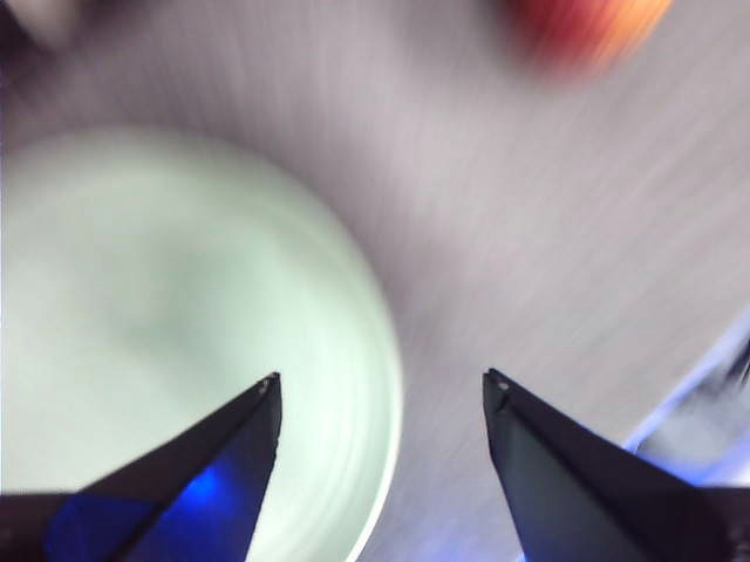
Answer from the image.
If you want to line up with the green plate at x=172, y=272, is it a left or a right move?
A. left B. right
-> A.
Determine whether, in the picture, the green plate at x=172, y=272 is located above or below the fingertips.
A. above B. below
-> A.
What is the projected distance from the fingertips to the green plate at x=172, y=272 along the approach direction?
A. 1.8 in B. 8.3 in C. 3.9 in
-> C.
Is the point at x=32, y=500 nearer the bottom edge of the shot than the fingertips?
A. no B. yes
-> B.
